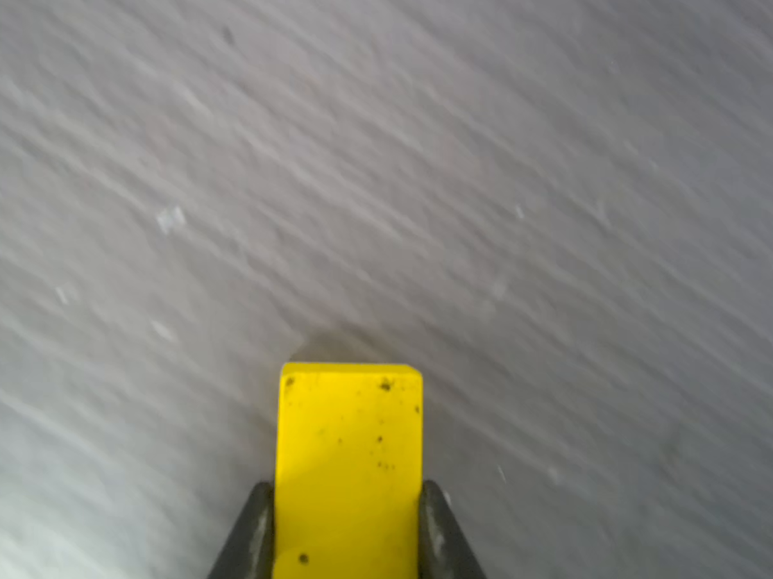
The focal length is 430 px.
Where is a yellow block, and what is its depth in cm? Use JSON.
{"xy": [348, 487], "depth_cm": 8.1}
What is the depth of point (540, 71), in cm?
12.0
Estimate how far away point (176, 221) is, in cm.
10.2
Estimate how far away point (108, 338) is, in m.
0.098
